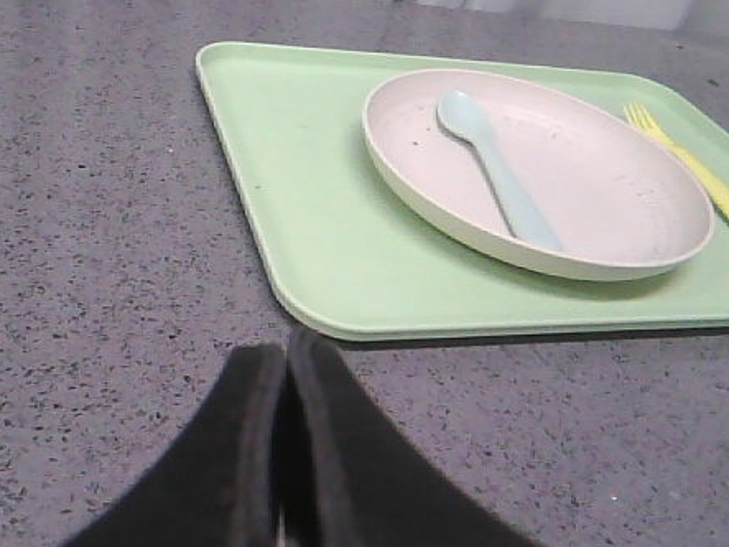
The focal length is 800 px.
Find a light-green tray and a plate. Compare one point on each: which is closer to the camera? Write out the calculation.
Light-green tray: at (356, 264), depth: about 38.6 cm
Plate: at (631, 215), depth: about 46.3 cm
Comparison: 38.6 < 46.3
Closer: light-green tray
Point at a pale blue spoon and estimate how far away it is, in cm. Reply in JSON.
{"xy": [458, 111], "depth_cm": 51.0}
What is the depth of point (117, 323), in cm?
32.5
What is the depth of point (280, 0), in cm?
64.8
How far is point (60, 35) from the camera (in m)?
0.519
